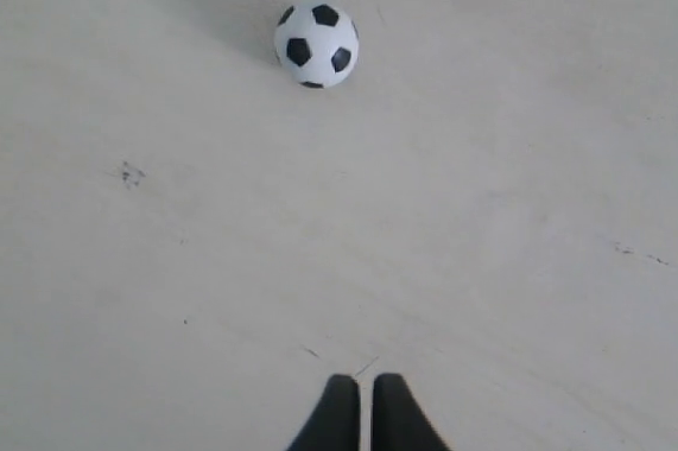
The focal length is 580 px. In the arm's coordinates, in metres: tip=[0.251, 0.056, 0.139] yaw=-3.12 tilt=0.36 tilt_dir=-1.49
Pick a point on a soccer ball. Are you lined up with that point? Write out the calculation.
Soccer ball: at (317, 44)
Where the gripper would land: (372, 328)
Gap right in the image ≈ -0.023 m
Gap up in the image ≈ 0.118 m
Image right, in the arm's axes = (cos(yaw), sin(yaw)) = (cos(-3.12), sin(-3.12)) = (-1.000, -0.022)
Image up, in the arm's axes = (-sin(yaw), cos(yaw)) = (0.022, -1.000)
Move = gap right × image right + gap up × image up = -0.023 × (-1.000, -0.022) + 0.118 × (0.022, -1.000) = (0.026, -0.117) m
New position = tip + move = (0.251, 0.056) + (0.026, -0.117) = (0.277, -0.061) m
Length of the move = √(0.026² + (-0.117)²) = 0.120 m
Lined up (within 0.02 m)? 0.120 ≥ 0.02, so no
